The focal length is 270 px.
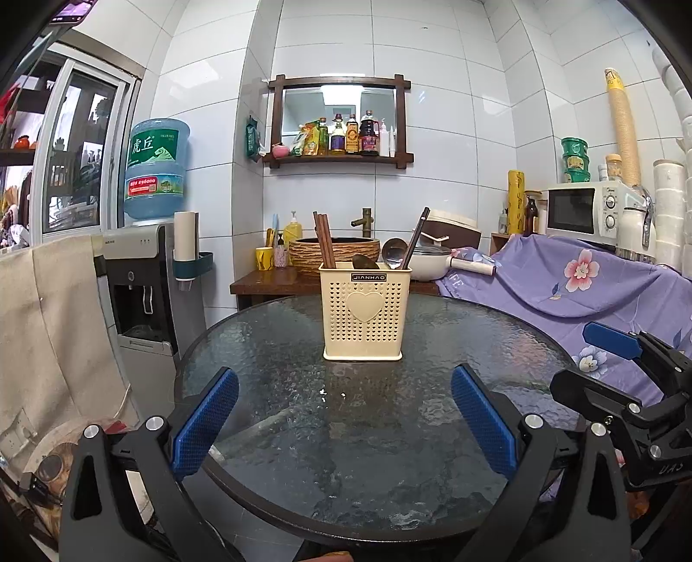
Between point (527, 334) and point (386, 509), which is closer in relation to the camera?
point (386, 509)

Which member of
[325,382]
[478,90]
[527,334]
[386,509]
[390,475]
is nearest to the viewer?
[386,509]

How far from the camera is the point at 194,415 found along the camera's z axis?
74 mm

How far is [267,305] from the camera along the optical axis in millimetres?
723

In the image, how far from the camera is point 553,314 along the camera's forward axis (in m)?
0.682

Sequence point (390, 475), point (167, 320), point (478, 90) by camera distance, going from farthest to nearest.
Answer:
point (478, 90) → point (167, 320) → point (390, 475)

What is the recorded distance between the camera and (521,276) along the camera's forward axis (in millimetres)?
909

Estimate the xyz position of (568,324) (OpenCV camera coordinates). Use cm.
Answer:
(72.2, 11.0, 62.7)

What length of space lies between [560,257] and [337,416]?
1.029 meters

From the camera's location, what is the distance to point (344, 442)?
257 millimetres

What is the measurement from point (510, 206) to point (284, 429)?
57.00 inches

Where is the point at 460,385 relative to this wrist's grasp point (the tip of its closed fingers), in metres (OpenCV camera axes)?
(0.050, 0.006, -0.029)

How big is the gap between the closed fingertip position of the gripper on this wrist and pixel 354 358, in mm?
317

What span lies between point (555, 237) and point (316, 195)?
1.182m

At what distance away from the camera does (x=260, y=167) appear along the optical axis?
122.4 centimetres

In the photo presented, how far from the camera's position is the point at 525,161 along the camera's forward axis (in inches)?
45.01

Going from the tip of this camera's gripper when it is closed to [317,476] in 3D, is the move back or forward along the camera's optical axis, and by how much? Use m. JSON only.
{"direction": "forward", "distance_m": 0.078}

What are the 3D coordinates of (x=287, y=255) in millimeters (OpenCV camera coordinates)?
(-278, -171, 1251)

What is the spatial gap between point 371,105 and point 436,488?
1.564 m

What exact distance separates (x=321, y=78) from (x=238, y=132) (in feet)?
2.033

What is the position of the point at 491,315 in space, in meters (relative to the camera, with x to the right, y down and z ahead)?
(0.398, 0.067, 0.645)

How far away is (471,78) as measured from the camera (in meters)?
1.098

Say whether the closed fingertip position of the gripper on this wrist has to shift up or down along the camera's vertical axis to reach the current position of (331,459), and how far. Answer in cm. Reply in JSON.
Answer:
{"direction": "down", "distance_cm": 13.8}

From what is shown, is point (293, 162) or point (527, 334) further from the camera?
point (293, 162)

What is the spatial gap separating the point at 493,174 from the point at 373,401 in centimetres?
149.8

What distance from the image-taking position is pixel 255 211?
47.92 inches
